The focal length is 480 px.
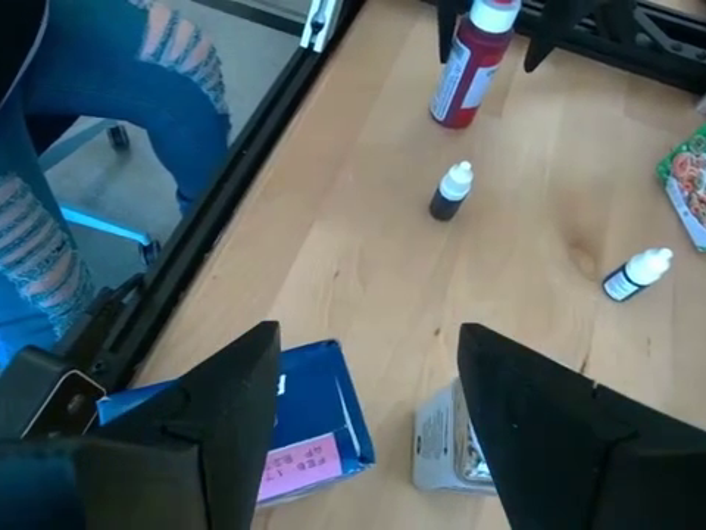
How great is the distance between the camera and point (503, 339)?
96 mm

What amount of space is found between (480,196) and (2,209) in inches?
23.88

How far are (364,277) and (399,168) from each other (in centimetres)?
9.2

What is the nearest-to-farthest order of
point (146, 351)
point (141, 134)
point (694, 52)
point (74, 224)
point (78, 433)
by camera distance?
point (78, 433) → point (146, 351) → point (694, 52) → point (74, 224) → point (141, 134)

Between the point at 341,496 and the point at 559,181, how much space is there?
26.2cm

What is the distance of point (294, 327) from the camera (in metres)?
0.279

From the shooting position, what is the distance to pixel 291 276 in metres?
0.294

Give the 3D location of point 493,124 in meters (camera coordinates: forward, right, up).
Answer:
(0.373, 0.108, 0.109)

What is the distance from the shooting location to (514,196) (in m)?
0.343

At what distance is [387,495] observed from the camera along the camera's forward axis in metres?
0.244

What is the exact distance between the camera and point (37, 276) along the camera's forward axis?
644 millimetres

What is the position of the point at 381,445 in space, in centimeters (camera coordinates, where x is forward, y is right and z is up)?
(25.5, 1.5, -9.6)

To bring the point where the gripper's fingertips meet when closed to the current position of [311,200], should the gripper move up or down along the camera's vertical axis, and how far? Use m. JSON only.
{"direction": "up", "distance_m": 0.061}

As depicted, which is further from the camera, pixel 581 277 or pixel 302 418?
pixel 581 277

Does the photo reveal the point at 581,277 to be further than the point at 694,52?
No

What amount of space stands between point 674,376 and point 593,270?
0.077m

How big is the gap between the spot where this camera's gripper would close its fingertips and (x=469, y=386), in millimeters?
22

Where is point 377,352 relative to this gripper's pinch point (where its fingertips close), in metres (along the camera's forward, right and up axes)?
(0.169, 0.009, -0.033)

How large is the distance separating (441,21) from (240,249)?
193 mm

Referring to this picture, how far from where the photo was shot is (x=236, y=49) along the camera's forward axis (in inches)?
60.88

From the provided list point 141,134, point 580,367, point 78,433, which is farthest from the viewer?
point 141,134

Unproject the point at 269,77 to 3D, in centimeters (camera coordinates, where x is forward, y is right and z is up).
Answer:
(150.5, -26.6, 59.8)

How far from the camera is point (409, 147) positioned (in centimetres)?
35.3

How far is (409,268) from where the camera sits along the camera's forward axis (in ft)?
1.005

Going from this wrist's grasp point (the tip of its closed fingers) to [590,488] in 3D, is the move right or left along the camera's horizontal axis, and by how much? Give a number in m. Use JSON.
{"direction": "right", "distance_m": 0.026}

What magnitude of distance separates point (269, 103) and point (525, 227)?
20.4 cm
